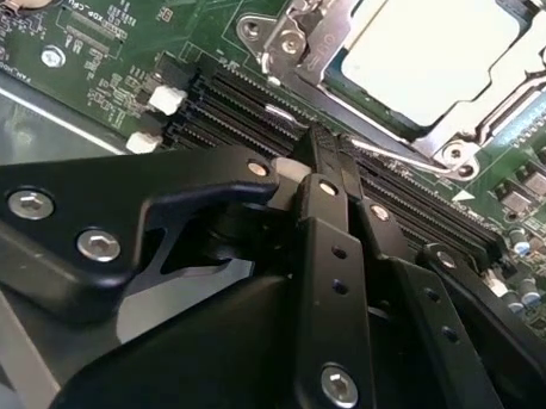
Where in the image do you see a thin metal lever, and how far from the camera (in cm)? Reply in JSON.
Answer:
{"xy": [401, 155], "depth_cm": 17.2}

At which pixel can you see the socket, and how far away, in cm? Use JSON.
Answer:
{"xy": [306, 41], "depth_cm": 14.4}

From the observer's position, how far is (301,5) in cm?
13.7

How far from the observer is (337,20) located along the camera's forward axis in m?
0.14

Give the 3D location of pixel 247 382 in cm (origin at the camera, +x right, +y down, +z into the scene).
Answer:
(-0.3, 2.5, 6.7)

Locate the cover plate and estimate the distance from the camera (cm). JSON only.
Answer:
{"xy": [508, 106], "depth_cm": 15.3}

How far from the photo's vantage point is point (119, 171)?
0.09 meters

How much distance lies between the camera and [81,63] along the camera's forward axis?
0.534 feet

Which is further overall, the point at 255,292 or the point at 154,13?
the point at 154,13

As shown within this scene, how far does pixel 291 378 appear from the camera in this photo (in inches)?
2.48

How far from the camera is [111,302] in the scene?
7.0 centimetres

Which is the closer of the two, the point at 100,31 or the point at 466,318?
the point at 466,318

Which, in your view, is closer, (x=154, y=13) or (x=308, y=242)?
(x=308, y=242)

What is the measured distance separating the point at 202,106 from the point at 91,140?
0.146 ft

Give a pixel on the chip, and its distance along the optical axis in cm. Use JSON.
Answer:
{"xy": [436, 41], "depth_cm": 13.8}

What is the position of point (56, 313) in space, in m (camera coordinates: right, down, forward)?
(-0.031, 0.015, 0.069)

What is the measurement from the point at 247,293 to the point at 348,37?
93 millimetres

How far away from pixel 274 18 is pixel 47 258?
108mm

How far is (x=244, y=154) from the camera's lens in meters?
0.11

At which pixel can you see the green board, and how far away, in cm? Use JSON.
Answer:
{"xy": [103, 28], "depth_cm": 15.4}

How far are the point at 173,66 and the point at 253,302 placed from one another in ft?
0.29

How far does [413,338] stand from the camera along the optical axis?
83 millimetres
